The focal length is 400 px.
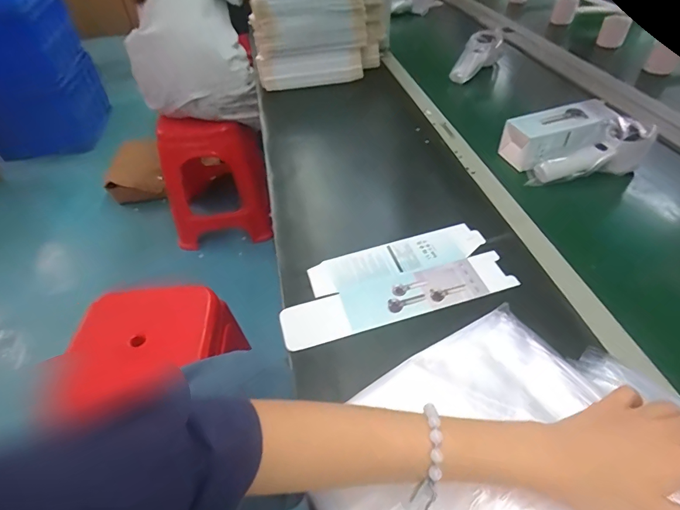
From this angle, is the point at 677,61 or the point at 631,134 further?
the point at 677,61

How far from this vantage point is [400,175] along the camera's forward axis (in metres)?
0.748

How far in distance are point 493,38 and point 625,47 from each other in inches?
12.91

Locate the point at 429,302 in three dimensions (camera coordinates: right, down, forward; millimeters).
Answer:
(101, 54, 455)

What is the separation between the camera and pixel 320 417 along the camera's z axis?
272 millimetres

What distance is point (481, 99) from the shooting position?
864 mm

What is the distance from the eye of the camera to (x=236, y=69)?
117.2 centimetres

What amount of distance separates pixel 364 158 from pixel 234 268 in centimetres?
93.9

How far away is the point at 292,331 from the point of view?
446mm

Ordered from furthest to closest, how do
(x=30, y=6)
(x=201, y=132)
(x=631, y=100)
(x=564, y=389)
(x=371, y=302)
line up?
(x=30, y=6) → (x=201, y=132) → (x=631, y=100) → (x=371, y=302) → (x=564, y=389)

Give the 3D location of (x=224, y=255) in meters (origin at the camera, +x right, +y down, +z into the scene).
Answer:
(-0.436, 0.003, 1.519)

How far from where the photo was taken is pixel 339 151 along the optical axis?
0.729m

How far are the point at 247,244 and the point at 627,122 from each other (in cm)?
120.1

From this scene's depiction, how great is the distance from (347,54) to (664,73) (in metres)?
0.657

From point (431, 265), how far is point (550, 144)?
281 mm

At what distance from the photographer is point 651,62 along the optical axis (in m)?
0.820

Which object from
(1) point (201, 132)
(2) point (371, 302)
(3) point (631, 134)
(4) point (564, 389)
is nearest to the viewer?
(4) point (564, 389)

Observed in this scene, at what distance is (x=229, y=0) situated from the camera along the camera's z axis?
4.054 feet

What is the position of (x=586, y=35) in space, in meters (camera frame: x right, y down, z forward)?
(0.638, -0.566, 1.040)

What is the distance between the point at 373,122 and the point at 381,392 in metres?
0.523

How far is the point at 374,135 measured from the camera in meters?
0.727

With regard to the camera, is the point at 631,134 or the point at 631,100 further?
the point at 631,100

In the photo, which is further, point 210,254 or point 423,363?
point 210,254
